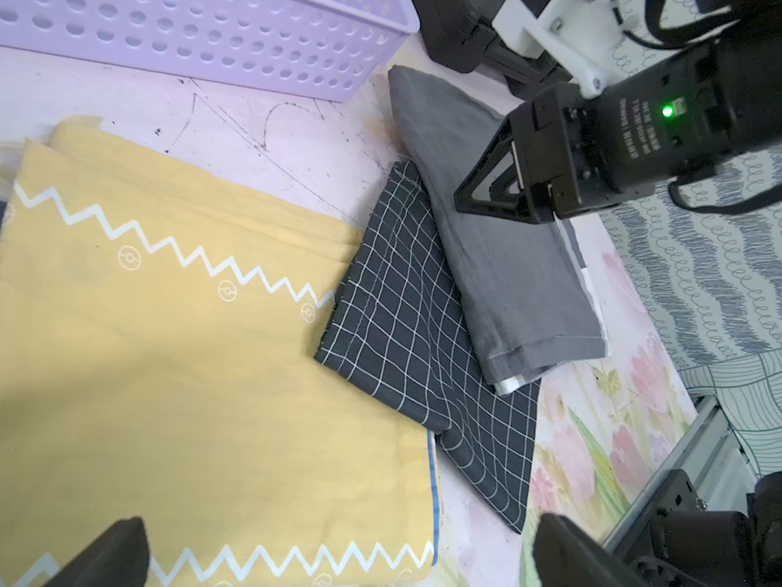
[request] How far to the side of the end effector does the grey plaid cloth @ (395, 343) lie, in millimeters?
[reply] 35 right
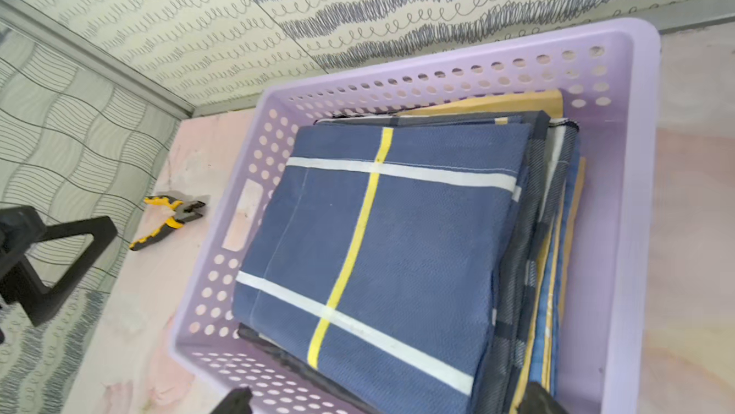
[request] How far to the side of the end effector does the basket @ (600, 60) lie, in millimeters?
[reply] 130 right
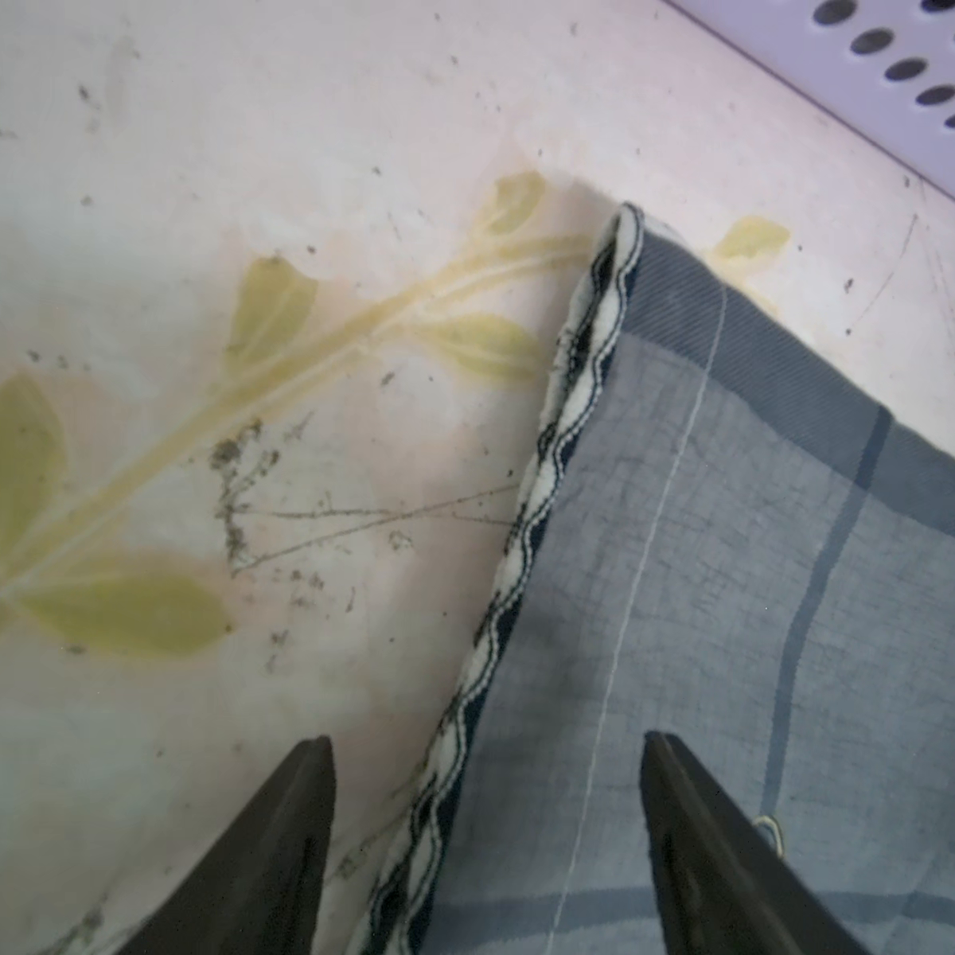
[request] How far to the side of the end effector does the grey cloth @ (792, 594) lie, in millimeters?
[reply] 81 right
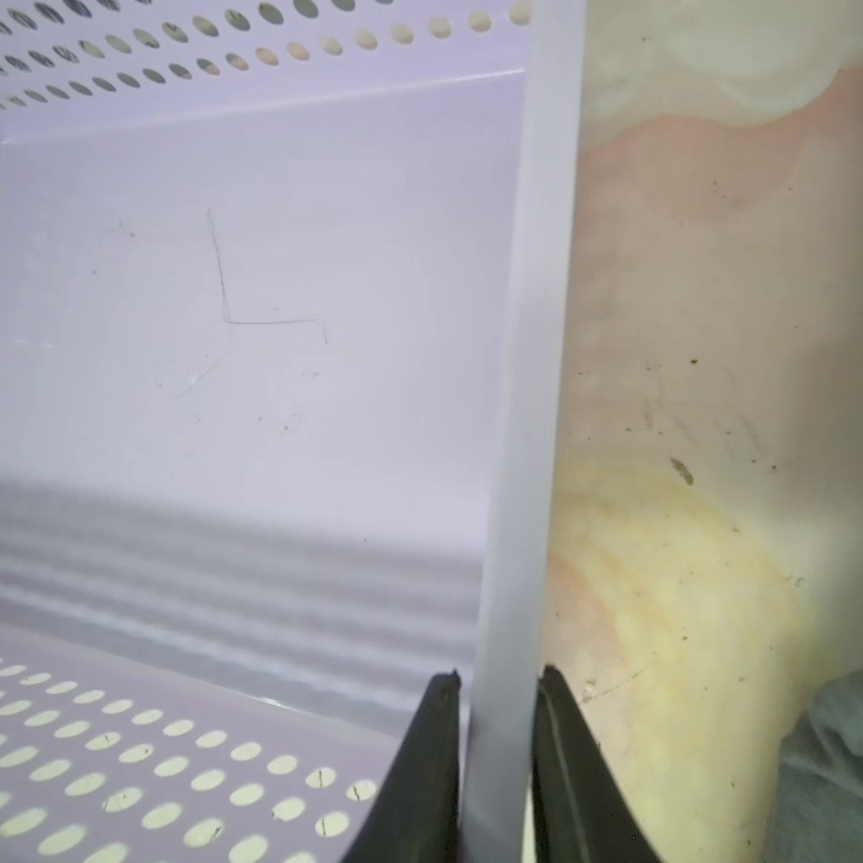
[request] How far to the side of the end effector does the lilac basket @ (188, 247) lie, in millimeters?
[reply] 131 left
